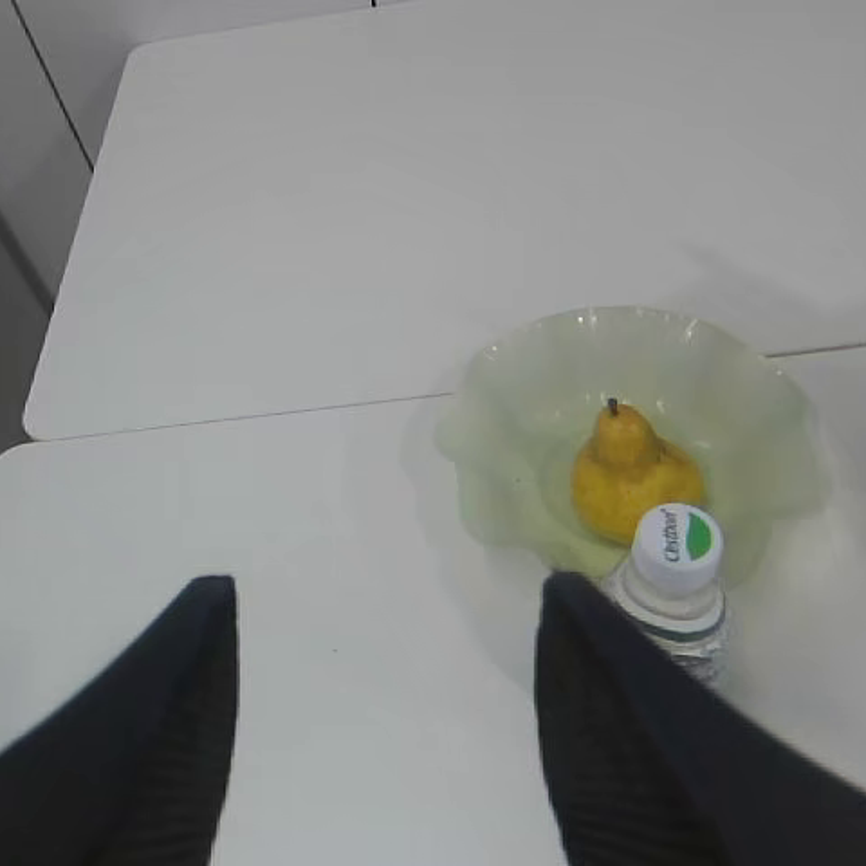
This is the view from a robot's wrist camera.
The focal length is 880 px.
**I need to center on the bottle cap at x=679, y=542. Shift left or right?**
Right, no doubt.

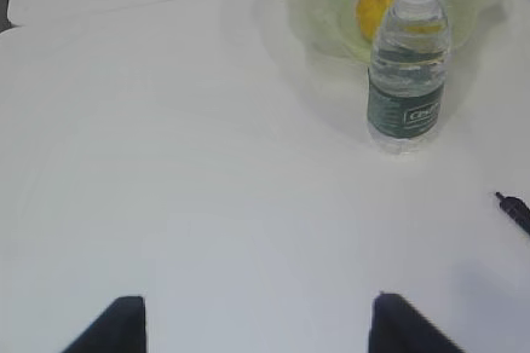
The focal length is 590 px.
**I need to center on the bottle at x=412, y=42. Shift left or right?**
Right, no doubt.

